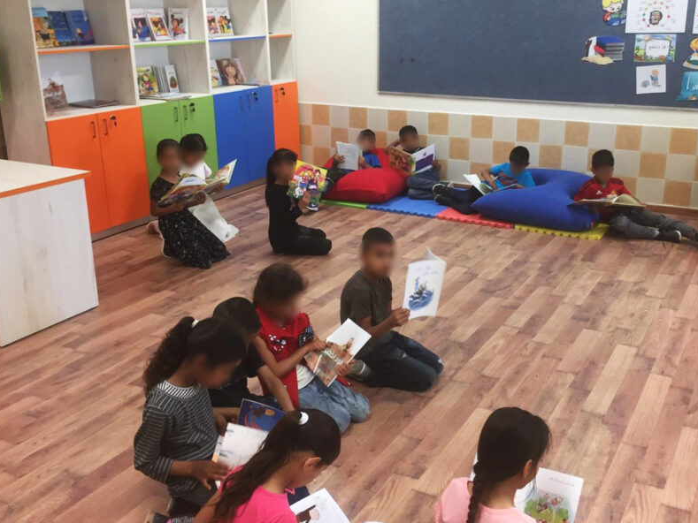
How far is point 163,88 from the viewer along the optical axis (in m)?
6.69

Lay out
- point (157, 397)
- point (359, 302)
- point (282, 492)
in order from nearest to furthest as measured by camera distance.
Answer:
point (282, 492)
point (157, 397)
point (359, 302)

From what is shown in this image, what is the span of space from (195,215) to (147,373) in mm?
2907

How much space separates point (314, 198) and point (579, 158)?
2477 mm

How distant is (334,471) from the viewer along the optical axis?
2.98 meters

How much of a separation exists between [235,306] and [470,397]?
51.5 inches

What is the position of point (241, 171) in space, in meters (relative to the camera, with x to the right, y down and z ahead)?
(-0.98, -0.82, 7.15)

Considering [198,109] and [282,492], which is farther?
[198,109]

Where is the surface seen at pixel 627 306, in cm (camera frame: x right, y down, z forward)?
(164, 27, 449)

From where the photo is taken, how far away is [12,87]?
5.39 m

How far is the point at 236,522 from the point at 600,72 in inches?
215

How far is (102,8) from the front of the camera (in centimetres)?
591

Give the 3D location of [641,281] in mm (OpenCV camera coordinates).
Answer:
(1883, 128, 4899)

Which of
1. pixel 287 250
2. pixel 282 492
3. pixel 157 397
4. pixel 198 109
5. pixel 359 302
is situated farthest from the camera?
pixel 198 109

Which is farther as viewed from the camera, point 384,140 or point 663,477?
point 384,140

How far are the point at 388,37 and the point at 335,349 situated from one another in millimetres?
4704

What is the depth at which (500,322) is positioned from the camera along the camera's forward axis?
14.2ft

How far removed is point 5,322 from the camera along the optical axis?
13.3 feet

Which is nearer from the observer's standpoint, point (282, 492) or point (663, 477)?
point (282, 492)

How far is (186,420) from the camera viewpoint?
252 centimetres

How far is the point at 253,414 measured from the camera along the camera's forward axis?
2.75 m

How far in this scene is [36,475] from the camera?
298 centimetres

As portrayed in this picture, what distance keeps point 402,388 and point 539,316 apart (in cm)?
119
